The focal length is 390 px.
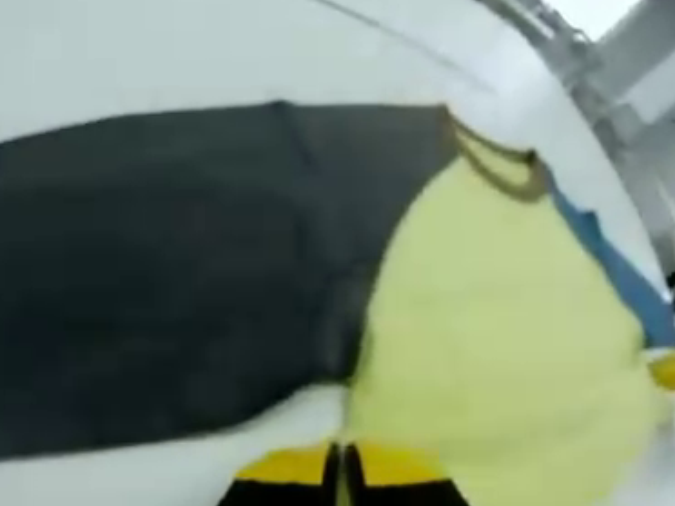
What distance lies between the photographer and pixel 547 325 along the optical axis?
0.690 ft

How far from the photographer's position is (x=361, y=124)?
21.7 cm

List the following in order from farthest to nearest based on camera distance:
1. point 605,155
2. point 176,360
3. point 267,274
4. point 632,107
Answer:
point 632,107 → point 605,155 → point 267,274 → point 176,360

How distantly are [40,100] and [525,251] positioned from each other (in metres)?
0.29

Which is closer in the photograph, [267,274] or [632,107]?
[267,274]

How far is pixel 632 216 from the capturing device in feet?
1.77

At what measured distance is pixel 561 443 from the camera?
0.17m

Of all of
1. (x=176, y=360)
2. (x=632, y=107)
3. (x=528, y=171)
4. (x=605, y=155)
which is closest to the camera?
(x=176, y=360)

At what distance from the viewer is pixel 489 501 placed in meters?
0.13

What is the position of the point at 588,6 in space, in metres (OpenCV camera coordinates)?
(3.316, -3.374, 3.533)

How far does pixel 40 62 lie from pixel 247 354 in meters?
0.18

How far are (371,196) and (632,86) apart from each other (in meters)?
4.22

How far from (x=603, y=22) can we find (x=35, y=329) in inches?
222.12

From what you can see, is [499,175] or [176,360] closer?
[176,360]

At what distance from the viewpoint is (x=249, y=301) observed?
0.13 metres

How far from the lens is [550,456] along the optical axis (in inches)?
6.19

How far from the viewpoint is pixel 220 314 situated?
0.397ft

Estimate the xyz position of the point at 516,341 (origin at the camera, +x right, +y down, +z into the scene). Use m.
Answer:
(0.095, 0.046, 0.186)

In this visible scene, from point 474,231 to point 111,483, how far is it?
0.21 metres

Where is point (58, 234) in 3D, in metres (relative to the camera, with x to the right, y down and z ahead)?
(-0.093, -0.008, 0.105)

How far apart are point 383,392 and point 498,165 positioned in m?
0.22

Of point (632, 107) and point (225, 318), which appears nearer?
point (225, 318)

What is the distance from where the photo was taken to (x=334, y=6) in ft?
1.02
